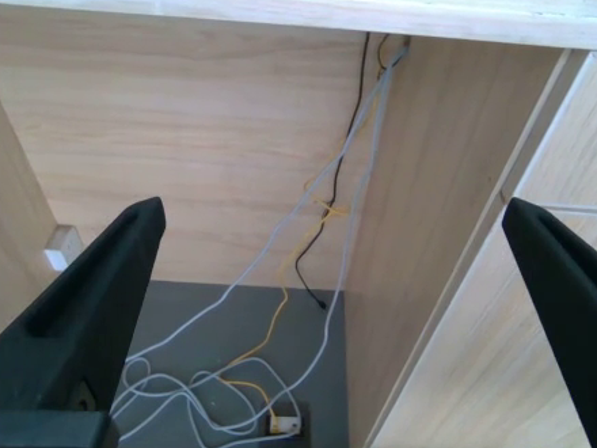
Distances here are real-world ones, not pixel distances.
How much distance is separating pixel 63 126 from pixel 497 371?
35.21 inches

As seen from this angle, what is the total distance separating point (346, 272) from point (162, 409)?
0.555 metres

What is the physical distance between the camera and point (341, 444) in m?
1.002

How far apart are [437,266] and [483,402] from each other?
26.7 centimetres

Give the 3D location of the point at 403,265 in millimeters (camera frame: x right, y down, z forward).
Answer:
(147, 58, 618)

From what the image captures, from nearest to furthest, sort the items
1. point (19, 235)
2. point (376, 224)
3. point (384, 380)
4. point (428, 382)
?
point (428, 382) → point (384, 380) → point (376, 224) → point (19, 235)

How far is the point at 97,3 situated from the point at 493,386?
0.587 m

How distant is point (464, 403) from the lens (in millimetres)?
619

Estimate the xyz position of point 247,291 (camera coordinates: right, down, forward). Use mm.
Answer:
(-135, 186, 1241)

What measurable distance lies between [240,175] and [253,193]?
0.180 ft

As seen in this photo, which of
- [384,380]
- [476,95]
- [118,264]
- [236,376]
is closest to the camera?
[118,264]

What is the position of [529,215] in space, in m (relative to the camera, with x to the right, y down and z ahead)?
(0.063, -0.002, 0.120)

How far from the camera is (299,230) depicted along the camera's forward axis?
3.602ft

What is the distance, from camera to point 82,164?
98.9 centimetres

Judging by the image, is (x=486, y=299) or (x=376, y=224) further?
(x=376, y=224)

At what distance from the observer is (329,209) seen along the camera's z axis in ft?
3.406

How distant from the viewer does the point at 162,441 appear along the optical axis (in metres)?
1.009

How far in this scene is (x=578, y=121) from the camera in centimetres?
29.1

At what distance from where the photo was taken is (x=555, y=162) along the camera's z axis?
0.314 metres

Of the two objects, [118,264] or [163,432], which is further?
[163,432]

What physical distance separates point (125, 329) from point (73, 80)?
0.883 meters

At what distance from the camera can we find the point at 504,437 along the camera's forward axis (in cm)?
70.6

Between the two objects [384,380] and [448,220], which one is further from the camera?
[384,380]
